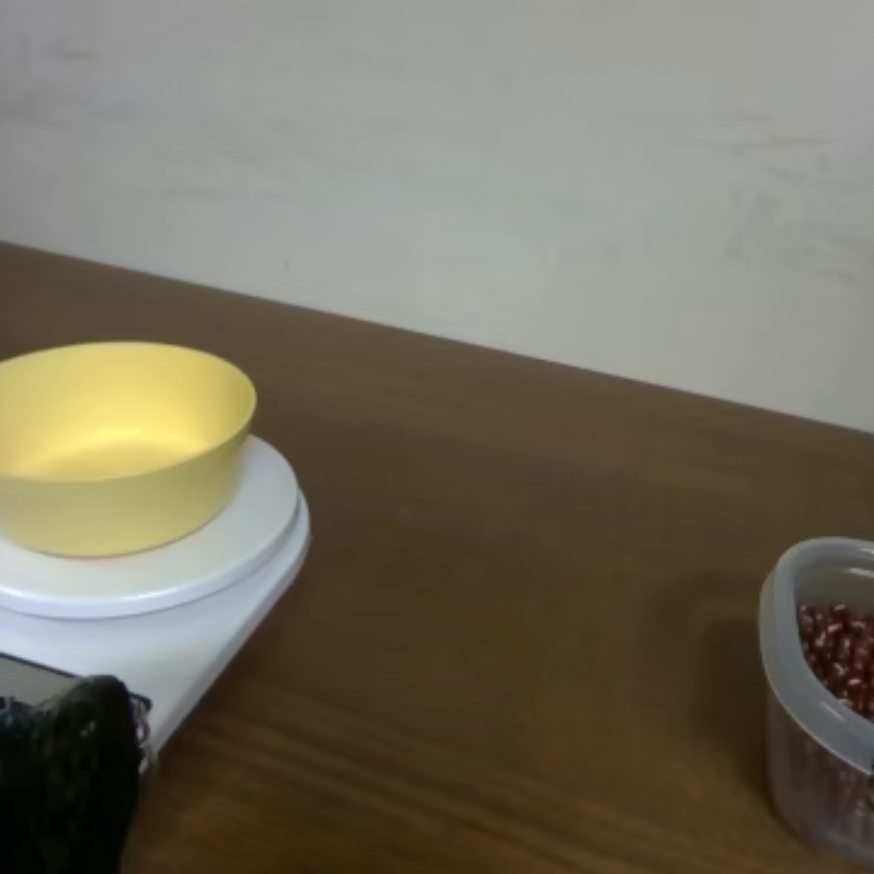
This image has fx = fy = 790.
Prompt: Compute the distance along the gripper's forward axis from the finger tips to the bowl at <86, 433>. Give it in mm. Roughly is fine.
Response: approximately 262 millimeters

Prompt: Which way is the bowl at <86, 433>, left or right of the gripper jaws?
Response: left

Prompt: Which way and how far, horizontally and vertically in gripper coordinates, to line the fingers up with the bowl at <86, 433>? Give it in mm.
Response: left by 205 millimeters, down by 80 millimeters

